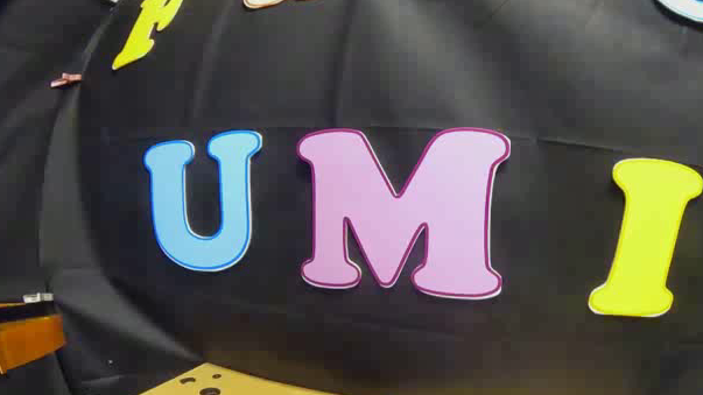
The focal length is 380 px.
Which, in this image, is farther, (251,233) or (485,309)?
(251,233)

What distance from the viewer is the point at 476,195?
57.6cm

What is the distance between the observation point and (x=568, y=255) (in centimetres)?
52.9

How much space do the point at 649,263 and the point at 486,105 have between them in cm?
41.6

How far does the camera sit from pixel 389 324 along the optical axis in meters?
0.66

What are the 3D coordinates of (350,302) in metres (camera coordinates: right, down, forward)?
(-0.007, 0.223, 0.687)

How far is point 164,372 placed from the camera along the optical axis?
0.90 meters

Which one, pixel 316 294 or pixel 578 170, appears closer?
pixel 578 170

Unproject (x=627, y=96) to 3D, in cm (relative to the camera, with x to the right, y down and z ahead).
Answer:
(43.1, -21.6, 47.5)

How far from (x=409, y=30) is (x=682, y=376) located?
0.93 meters

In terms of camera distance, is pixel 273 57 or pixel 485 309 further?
pixel 273 57

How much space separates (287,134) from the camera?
2.280 feet

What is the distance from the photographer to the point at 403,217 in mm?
624

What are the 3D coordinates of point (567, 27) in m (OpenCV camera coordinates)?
(0.336, -0.357, 0.511)

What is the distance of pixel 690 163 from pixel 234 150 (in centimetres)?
84.0

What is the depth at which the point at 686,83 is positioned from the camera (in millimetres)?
429

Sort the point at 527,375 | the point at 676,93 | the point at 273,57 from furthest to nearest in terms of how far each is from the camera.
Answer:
the point at 273,57, the point at 527,375, the point at 676,93

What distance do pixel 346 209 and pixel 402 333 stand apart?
0.28 meters

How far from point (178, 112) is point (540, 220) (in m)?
0.80

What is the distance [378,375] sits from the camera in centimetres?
69.1

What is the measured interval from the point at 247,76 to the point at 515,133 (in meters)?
0.53

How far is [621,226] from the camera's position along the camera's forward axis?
49.0 centimetres

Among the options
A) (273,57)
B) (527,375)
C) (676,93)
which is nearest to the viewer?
(676,93)
